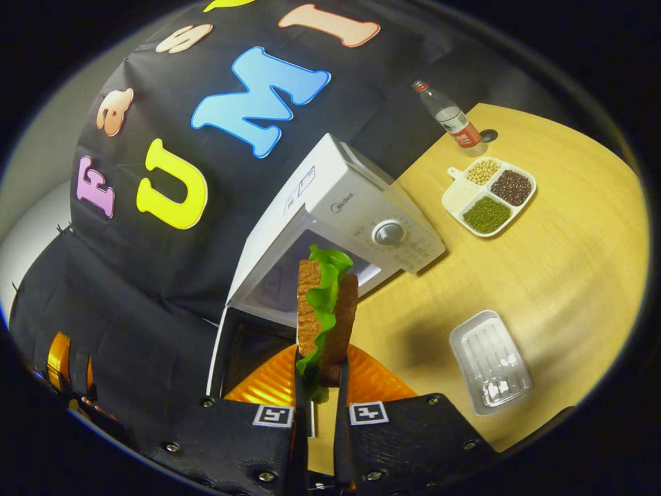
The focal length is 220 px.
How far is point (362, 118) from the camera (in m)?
0.48
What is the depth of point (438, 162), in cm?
46.0
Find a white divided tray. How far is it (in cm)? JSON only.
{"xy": [467, 191], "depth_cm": 33.6}
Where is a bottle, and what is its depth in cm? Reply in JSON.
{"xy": [445, 111], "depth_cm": 28.8}
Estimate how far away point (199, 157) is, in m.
0.53
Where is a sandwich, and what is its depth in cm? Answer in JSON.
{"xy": [323, 317], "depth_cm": 11.1}
